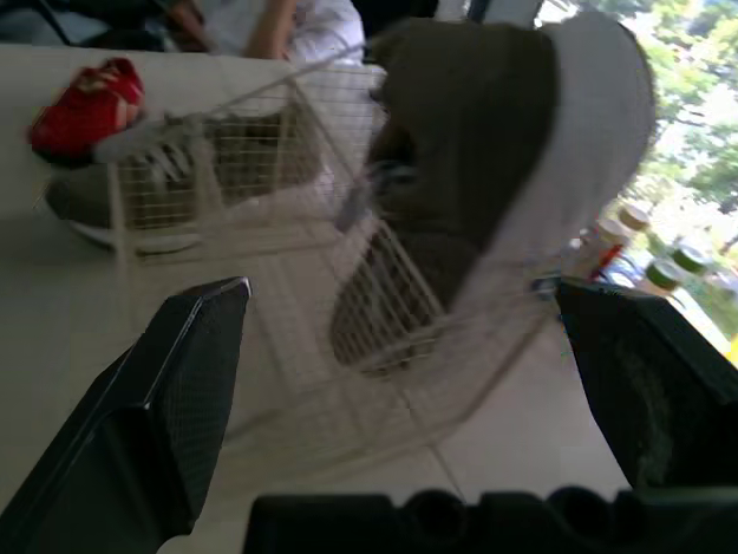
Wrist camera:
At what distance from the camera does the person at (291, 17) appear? 38.0 in
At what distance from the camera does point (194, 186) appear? 15.2 in
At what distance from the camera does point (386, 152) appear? 8.7 in
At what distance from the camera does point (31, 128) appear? 19.4 in
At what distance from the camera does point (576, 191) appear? 7.7 in
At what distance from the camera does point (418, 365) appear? 10.7 in
